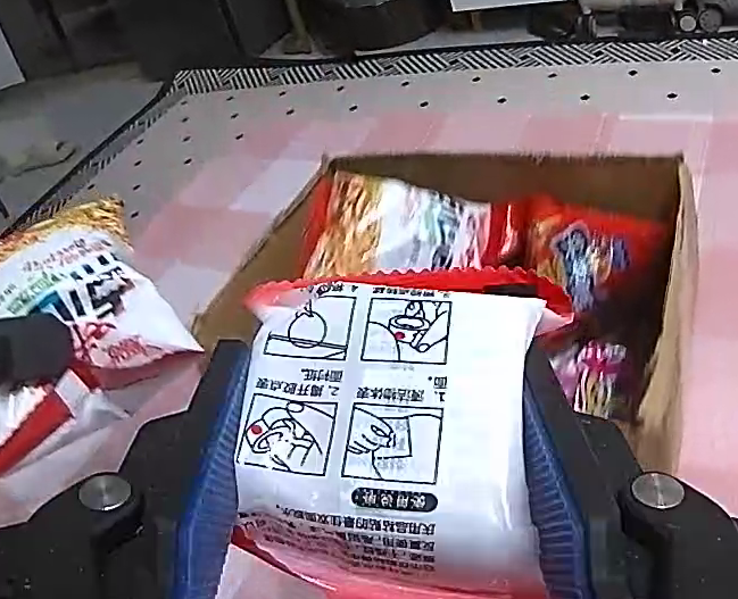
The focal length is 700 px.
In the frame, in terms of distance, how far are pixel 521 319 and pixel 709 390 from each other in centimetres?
24.3

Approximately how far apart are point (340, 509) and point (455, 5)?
1.98m

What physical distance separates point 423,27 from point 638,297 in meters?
1.95

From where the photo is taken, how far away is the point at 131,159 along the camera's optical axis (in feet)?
6.46

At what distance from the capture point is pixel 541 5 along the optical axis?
69.94 inches

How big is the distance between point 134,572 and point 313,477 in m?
0.03

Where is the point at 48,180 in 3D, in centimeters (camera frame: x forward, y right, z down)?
(204.0, -102.3, -35.1)

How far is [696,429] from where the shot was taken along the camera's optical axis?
29.3cm

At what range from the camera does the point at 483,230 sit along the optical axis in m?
0.33

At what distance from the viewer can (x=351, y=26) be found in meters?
2.06

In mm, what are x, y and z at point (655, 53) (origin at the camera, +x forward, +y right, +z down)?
(1566, 721, -595)

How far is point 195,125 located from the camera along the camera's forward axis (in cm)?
201.5

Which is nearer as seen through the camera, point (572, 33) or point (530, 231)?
point (530, 231)

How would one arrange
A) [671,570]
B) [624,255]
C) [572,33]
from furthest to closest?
1. [572,33]
2. [624,255]
3. [671,570]

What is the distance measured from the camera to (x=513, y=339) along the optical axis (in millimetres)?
107

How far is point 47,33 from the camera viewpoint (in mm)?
2609

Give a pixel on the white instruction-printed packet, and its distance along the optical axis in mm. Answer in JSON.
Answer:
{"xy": [391, 416], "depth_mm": 102}

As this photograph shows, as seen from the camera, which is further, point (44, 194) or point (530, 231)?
point (44, 194)
